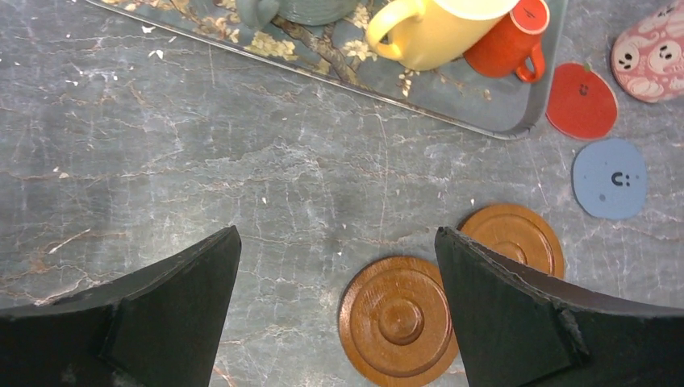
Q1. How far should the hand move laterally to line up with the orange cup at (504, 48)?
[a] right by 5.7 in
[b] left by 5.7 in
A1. a

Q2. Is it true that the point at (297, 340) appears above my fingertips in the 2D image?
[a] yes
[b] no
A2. b

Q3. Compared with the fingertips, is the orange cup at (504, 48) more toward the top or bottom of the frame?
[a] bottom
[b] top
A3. b

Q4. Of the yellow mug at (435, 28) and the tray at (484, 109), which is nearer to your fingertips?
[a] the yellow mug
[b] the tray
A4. a

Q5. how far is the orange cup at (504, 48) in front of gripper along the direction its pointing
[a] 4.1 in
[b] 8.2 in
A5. b

